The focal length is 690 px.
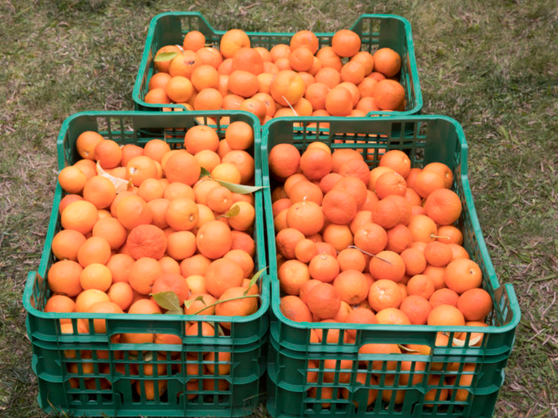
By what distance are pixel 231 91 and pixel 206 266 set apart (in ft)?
3.98

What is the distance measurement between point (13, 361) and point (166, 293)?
101cm

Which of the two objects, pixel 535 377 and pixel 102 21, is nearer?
pixel 535 377

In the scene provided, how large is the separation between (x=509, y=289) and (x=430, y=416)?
56cm

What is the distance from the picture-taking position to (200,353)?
7.61 ft

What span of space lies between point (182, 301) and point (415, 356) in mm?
824

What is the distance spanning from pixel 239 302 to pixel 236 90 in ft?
4.81

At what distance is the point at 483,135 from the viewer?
4280 mm

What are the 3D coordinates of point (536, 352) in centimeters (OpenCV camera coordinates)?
(113, 63, 305)

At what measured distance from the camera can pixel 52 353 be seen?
233cm

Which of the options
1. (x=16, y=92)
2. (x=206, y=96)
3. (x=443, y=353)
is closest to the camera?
(x=443, y=353)

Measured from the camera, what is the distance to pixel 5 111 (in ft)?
14.1

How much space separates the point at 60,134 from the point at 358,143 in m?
1.35

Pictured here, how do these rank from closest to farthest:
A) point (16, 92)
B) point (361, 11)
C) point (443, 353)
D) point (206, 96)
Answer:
point (443, 353) → point (206, 96) → point (16, 92) → point (361, 11)

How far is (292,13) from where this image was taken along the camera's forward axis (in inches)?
205

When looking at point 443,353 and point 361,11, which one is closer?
point 443,353

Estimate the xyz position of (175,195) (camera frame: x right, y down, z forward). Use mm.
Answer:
(-422, -54, 2806)

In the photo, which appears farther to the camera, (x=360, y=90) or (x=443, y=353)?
(x=360, y=90)

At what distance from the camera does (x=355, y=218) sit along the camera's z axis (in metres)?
2.83

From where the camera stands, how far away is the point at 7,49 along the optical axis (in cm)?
481

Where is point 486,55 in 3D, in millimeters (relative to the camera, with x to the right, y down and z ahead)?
(1470, -1089, 4913)

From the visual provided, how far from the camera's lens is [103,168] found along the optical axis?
302 cm

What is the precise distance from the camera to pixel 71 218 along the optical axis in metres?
2.67
